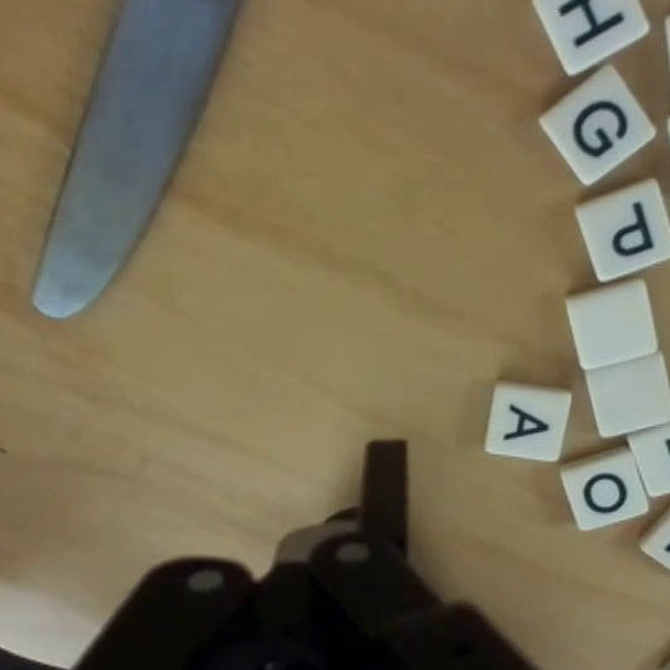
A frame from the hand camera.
Operator: Give your best guess for how wide the block is.
a: 7.3 cm
b: 14.2 cm
c: 1.9 cm
d: 3.7 cm
Robot: c
Operator: how far is the block near x=529, y=422 from the table knife near x=144, y=106 in real life
a: 6.2 cm
b: 11.4 cm
c: 20.8 cm
Robot: b
